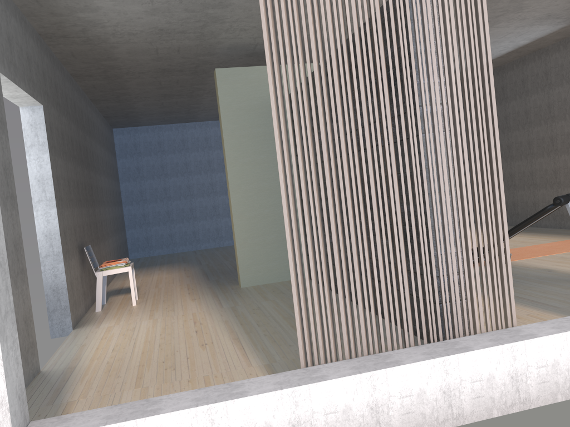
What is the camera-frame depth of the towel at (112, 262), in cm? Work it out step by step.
Opposite edges: (99, 266), (129, 260)
Physical span parallel to the image plane ≈ 33.2 cm
Apparent span = sqrt((129 - 99)^2 + (266 - 260)^2) = 31 px
Focal length ≈ 490 px
Distance = focal length * physical span / apparent span = 490 * 33.2 / 31 = 524.8 cm
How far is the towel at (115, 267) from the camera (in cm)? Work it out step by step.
Opposite edges: (99, 270), (130, 263)
Physical span parallel to the image plane ≈ 34.4 cm
Apparent span = sqrt((130 - 99)^2 + (270 - 263)^2) = 32 px
Distance = focal length * physical span / apparent span = 490 * 34.4 / 32 = 526.8 cm
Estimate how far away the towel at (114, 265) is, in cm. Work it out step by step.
Opposite edges: (98, 267), (130, 262)
Physical span parallel to the image plane ≈ 35.2 cm
Apparent span = sqrt((130 - 98)^2 + (267 - 262)^2) = 32 px
Distance = focal length * physical span / apparent span = 490 * 35.2 / 32 = 539.0 cm
